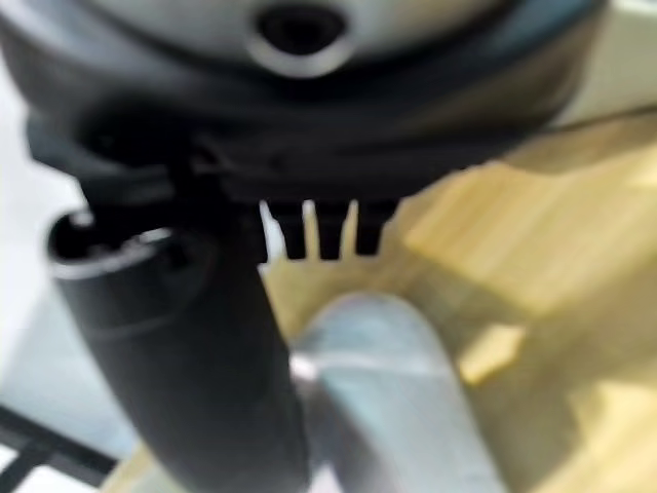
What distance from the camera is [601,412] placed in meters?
0.10

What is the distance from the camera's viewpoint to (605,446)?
0.10 m

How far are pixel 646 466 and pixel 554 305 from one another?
0.197ft

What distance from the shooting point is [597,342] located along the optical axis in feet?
0.36

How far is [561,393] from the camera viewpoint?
11.4cm

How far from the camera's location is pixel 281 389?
0.243ft

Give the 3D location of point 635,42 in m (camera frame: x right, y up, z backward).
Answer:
(0.121, 0.084, -0.118)

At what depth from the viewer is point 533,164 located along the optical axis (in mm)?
178

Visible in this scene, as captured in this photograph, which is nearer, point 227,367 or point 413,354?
point 227,367

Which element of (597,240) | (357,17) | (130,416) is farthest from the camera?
(597,240)

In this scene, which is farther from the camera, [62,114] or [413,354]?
[413,354]

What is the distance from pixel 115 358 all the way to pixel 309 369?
0.08m

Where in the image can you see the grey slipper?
[381,390]

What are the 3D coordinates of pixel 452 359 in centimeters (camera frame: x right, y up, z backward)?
(6.1, -5.1, -15.3)

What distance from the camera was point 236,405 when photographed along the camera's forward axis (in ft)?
0.21

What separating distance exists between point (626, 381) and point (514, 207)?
0.10 meters

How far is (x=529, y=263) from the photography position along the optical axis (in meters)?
0.15

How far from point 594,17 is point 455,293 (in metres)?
0.14
